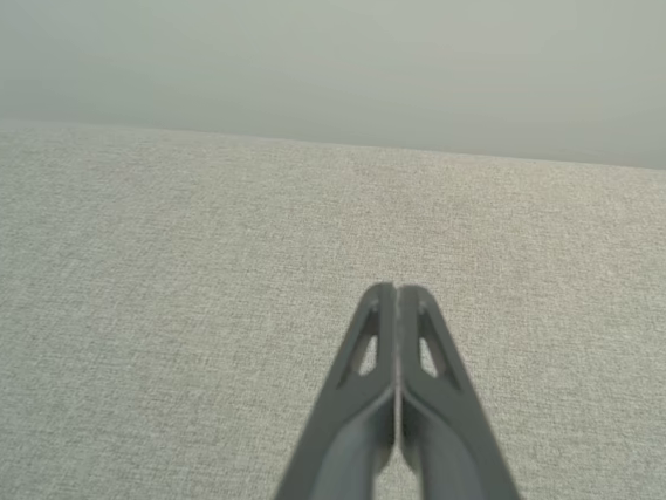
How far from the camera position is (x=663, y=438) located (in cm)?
23.9

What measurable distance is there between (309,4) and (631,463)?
0.530 meters

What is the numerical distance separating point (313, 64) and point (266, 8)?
7.5 centimetres

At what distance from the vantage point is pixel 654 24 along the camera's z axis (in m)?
0.520

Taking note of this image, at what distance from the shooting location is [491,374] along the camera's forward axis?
26.8 centimetres

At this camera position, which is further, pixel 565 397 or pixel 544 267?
pixel 544 267

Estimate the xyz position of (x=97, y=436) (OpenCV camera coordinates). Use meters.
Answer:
(-0.098, 0.078, 0.247)

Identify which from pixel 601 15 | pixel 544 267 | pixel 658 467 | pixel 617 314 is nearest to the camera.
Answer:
pixel 658 467

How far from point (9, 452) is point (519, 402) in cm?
21.8

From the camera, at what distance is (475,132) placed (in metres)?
0.639

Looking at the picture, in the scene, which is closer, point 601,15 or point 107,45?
point 601,15

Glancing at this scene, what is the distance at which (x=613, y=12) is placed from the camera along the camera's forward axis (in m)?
0.525

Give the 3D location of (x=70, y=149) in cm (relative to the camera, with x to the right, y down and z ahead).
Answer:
(-20.2, -7.8, 45.7)

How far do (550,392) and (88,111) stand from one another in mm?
702

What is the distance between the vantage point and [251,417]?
252 mm

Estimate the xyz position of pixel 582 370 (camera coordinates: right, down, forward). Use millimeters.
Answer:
(120, 59, 268)

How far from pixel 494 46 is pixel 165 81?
0.391 m

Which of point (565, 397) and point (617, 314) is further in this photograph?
point (617, 314)

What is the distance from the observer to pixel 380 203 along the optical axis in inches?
15.22

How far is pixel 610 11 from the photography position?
52.4 centimetres

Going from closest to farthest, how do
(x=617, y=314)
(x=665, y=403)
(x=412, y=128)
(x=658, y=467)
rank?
(x=658, y=467), (x=665, y=403), (x=617, y=314), (x=412, y=128)

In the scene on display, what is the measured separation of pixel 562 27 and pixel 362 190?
0.306m

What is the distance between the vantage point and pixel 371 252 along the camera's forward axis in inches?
13.42
